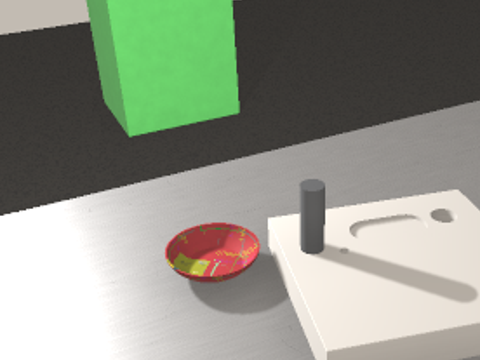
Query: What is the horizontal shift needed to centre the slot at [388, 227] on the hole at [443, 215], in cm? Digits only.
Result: 5.8
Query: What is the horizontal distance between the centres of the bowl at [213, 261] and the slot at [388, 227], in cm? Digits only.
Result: 16.6
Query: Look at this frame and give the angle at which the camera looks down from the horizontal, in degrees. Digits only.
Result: 28
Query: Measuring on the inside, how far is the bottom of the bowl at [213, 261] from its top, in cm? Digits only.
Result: 1.9
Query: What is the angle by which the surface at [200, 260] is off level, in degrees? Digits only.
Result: 2
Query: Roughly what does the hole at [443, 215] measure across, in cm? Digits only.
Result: 2.5
